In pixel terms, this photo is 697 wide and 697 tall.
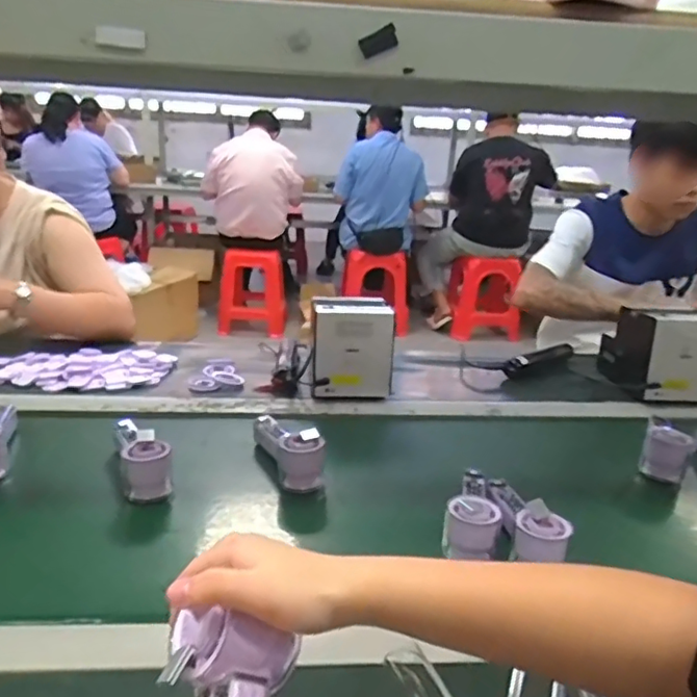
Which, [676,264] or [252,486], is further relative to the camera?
[676,264]

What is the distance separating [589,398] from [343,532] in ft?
1.841

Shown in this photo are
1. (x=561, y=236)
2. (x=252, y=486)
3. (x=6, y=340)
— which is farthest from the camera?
(x=561, y=236)

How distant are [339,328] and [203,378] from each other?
0.262 m

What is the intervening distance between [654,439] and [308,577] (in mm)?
641

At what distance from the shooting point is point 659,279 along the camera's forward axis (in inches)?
57.99

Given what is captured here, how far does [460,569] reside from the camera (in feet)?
1.213

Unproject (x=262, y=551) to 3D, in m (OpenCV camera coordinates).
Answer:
(-0.051, 0.121, 0.363)

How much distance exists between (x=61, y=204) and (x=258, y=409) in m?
0.636

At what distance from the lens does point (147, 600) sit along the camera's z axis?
59.0 centimetres

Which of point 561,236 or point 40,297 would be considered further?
point 561,236

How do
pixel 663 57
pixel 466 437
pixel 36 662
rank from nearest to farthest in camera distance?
pixel 663 57 < pixel 36 662 < pixel 466 437

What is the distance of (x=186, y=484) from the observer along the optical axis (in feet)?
2.505

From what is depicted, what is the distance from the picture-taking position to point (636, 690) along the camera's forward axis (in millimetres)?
340

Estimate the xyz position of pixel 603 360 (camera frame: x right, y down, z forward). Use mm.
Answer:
(499, 23, 1190)

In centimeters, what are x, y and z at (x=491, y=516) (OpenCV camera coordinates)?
(14.9, 17.5, 63.4)

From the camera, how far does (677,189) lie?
131.6 cm

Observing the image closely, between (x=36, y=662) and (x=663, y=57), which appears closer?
(x=663, y=57)

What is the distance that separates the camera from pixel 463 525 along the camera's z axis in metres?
0.636

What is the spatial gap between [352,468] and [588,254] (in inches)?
36.24

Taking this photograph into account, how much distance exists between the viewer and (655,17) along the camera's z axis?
0.412 meters

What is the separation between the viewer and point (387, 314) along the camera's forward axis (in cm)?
94.8

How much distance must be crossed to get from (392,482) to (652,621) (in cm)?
50.0
